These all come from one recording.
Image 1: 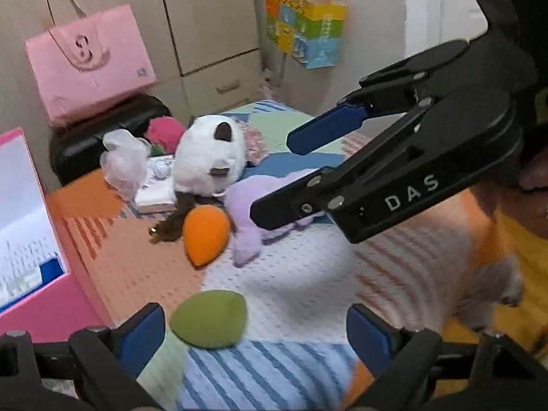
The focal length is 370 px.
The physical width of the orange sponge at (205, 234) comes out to 4.0 cm.
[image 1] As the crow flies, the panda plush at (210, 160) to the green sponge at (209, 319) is 15.3 cm.
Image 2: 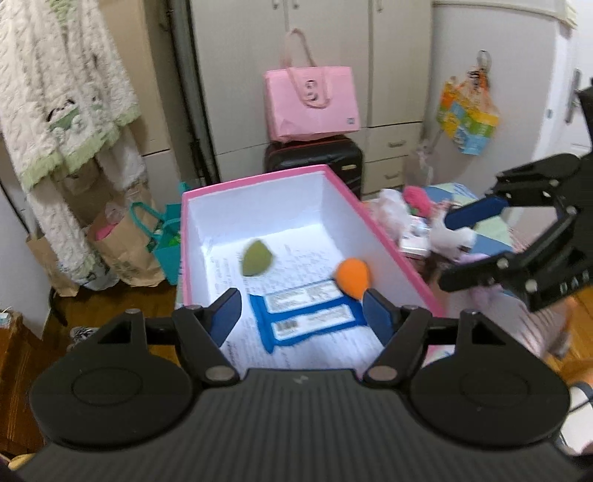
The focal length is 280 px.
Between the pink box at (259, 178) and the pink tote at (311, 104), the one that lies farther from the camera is the pink tote.
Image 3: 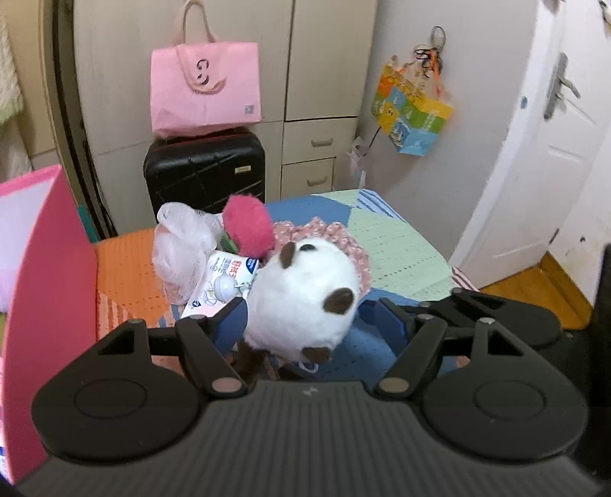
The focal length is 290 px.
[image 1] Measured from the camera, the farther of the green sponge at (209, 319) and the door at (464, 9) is the door.
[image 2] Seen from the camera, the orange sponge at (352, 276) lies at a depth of 31.0 cm.
